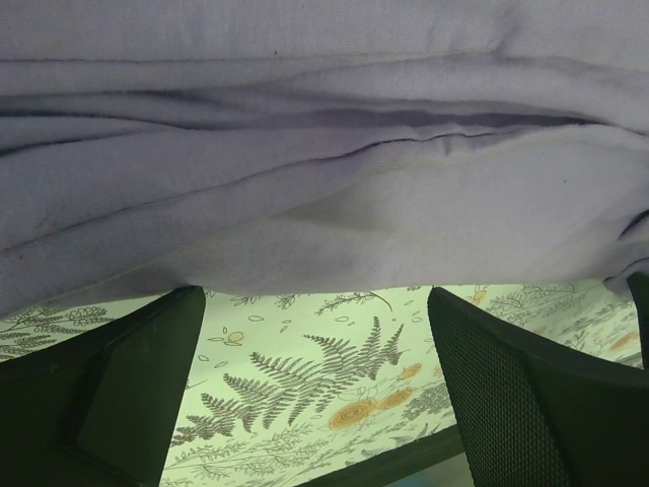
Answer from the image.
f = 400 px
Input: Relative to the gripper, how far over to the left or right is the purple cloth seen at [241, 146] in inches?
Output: Left by 0.7 inches.
